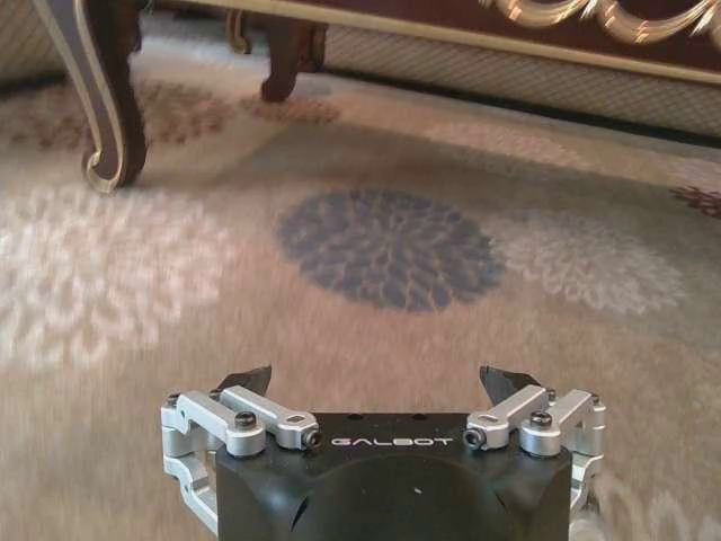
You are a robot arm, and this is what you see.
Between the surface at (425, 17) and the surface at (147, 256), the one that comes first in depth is the surface at (425, 17).
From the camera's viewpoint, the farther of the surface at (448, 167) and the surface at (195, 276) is the surface at (448, 167).
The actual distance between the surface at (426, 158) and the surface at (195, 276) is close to 65.1 cm.
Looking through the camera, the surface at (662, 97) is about 144.1 cm away.
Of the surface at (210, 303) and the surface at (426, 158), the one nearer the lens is the surface at (210, 303).
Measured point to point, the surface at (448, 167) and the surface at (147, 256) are 67.1 cm apart.
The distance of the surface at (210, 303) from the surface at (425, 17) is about 41.0 cm.
